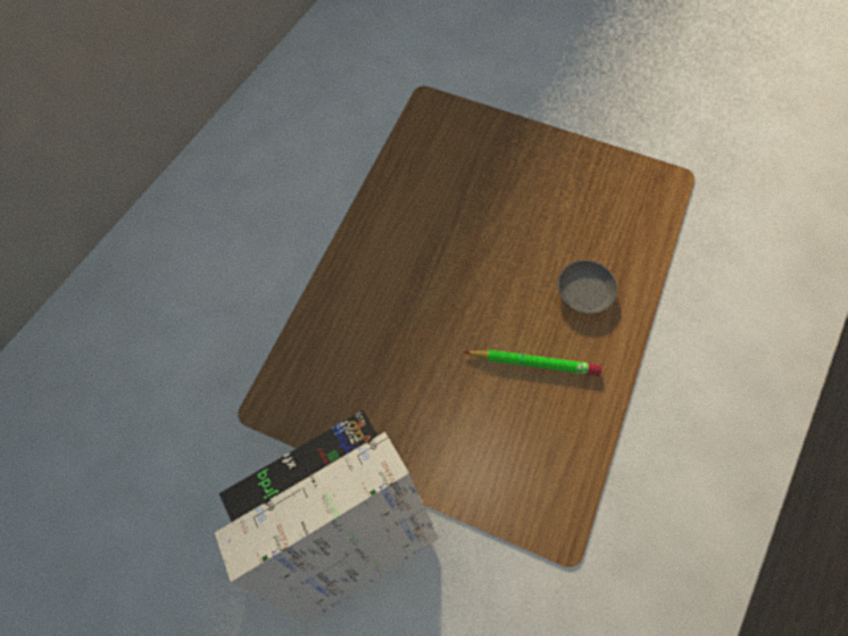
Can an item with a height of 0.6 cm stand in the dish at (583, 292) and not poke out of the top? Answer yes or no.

Yes.

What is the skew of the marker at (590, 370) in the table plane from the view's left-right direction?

8 degrees.

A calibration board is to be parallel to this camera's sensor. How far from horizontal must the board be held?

22 degrees.

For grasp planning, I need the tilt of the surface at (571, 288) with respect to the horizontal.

1 degree.

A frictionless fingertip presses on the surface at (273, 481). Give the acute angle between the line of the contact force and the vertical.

0 degrees.

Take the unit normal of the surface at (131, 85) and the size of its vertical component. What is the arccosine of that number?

90 degrees.

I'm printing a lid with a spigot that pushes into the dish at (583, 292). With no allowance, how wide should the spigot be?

6.2 cm.

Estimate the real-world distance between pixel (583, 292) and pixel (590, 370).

9.4 cm.

